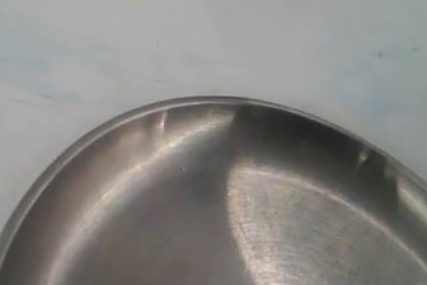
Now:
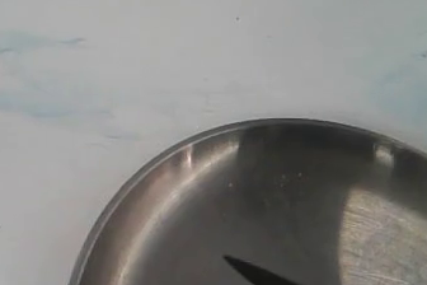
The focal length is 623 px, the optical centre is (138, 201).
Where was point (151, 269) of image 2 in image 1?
[89, 264]
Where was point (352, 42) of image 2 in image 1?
[312, 29]
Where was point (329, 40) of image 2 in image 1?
[289, 22]
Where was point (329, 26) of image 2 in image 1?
[289, 7]
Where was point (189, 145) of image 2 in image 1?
[144, 115]
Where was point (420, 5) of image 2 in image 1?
[375, 2]
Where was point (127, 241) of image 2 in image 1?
[62, 226]
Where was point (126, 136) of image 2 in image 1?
[63, 97]
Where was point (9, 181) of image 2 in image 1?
out of view
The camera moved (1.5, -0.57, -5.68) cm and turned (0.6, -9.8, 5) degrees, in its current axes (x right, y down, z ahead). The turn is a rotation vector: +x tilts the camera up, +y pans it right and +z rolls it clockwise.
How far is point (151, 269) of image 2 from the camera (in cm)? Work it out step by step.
Match in image 1: (89, 264)
Lens distortion: small
Corrected for the turn = (89, 264) rotated by (-0.6, 9.8, -5) degrees = (202, 270)
Shift in x = 202 - 151 = 51 px
Pixels from centre = 202 - 138 = 64 px
Depth = (focal length * move right - pixels from centre * move ahead) / shift = (623 * 1.5 - 64 * (-5.68)) / 51 = (934.5 - (-363.52)) / 51 = 1298.02 / 51 = 25.5 cm
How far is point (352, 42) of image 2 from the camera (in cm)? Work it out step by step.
Match in image 1: (312, 29)
Lens distortion: small
Corrected for the turn = (312, 29) rotated by (-0.6, 9.8, -5) degrees = (416, 5)
Shift in x = 416 - 352 = 64 px
Pixels from centre = 416 - 138 = 278 px
Depth = (focal length * move right - pixels from centre * move ahead) / shift = (623 * 1.5 - 278 * (-5.68)) / 64 = (934.5 - (-1579.04)) / 64 = 2513.54 / 64 = 39.3 cm
